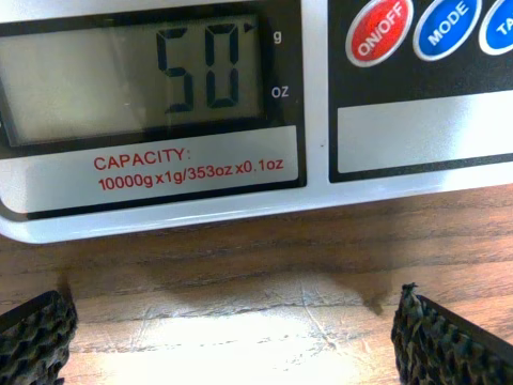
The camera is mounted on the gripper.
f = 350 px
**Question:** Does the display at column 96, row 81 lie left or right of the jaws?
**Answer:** Left.

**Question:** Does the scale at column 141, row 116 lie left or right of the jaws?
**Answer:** Left.

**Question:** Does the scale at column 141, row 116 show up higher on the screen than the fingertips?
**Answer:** Yes.

